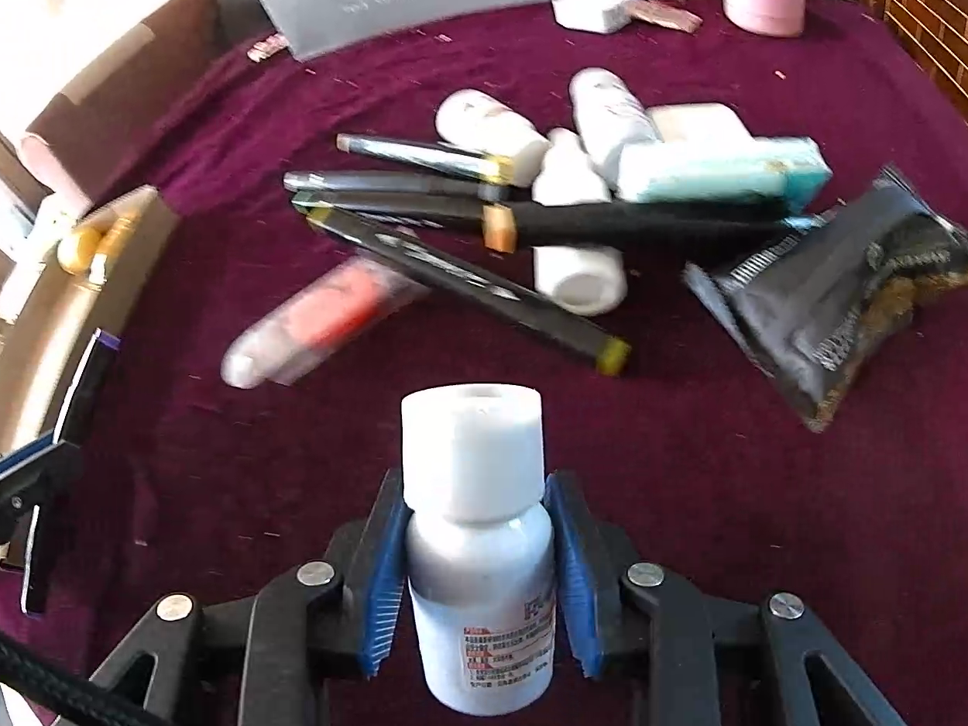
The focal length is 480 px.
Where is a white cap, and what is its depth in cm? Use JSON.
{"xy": [472, 442], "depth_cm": 8.3}
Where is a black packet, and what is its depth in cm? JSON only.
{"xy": [808, 306], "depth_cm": 12.6}
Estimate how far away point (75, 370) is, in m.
0.232
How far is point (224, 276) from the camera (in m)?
0.258
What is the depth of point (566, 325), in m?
0.162
